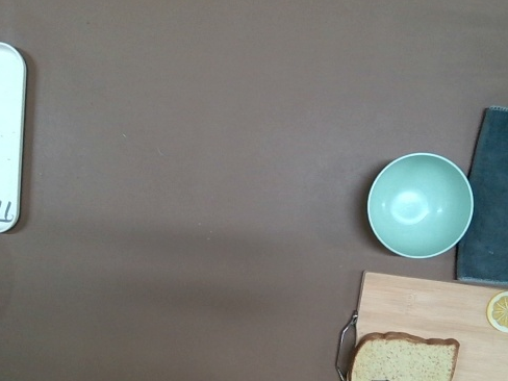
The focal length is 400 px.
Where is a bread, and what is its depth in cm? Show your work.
Location: (418, 364)
Edge pixels: (351, 363), (451, 380)
Size in the image = sqrt((451 - 351)^2 + (380 - 363)^2) = 101 px
Actual size ≈ 14.1 cm
Depth = focal length * actual size / size in the image = 400 * 14.1 / 101 = 55.8 cm
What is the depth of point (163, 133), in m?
0.561
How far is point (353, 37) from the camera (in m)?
0.538
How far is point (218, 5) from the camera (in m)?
0.541
